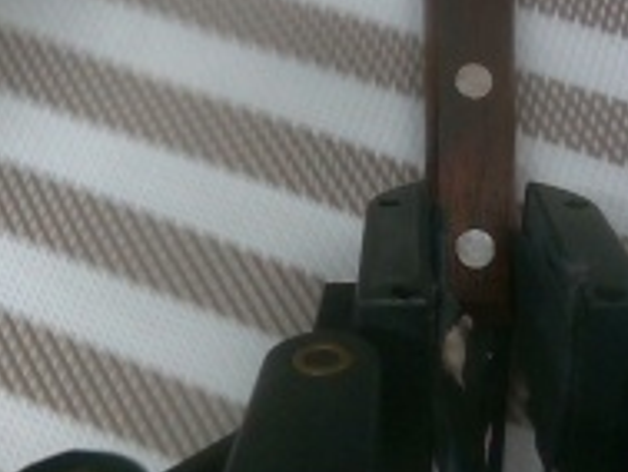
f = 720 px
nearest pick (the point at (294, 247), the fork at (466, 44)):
The fork at (466, 44)
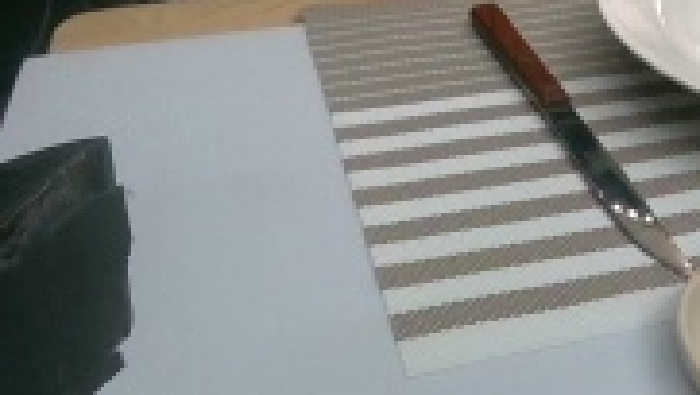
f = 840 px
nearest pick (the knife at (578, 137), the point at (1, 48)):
The knife at (578, 137)
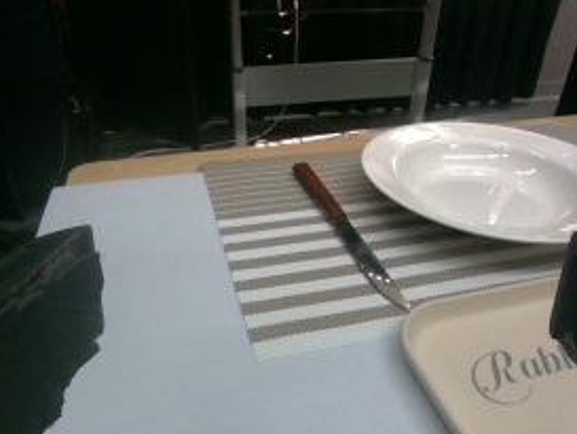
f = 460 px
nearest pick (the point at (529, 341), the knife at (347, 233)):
The point at (529, 341)
